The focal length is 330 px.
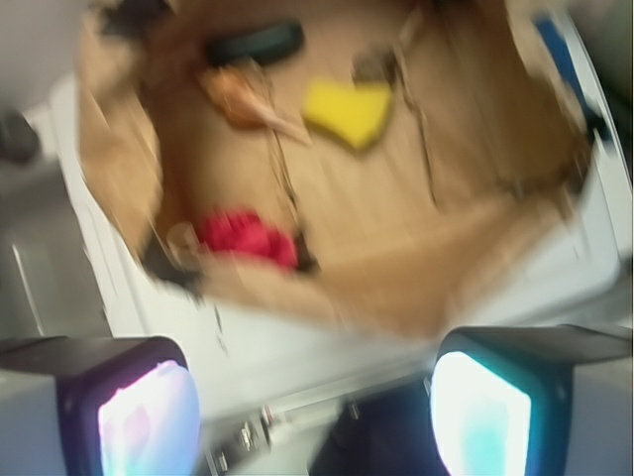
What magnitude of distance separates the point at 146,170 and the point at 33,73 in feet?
0.662

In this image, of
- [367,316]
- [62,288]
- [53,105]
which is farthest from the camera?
[62,288]

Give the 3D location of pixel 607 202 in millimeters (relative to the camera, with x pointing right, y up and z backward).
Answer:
(248, 32, -241)

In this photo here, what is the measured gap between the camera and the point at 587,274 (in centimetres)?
23.9

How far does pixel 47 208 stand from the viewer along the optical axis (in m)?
0.301

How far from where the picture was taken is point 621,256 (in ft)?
0.787

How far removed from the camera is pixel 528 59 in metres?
0.139

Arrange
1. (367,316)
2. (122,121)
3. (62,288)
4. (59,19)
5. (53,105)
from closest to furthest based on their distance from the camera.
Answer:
1. (367,316)
2. (122,121)
3. (59,19)
4. (53,105)
5. (62,288)

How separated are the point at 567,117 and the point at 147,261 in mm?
186

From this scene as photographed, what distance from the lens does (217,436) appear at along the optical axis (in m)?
0.250

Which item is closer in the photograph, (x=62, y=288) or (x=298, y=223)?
(x=298, y=223)

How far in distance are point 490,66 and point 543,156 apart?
0.094 metres

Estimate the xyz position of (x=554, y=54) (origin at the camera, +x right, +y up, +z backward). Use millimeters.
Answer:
(117, 87, -137)

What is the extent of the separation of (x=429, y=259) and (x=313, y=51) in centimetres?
17.7

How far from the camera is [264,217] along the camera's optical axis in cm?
24.4

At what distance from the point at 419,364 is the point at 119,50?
0.896 feet

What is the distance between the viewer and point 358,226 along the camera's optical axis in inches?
9.59

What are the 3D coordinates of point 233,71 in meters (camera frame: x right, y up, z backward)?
(-0.048, 0.121, -0.227)

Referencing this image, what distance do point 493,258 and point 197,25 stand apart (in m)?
0.239

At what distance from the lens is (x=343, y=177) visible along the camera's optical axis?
244mm

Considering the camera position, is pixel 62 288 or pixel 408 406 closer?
pixel 408 406

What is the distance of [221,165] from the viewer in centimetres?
24.7

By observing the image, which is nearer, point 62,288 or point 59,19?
point 59,19
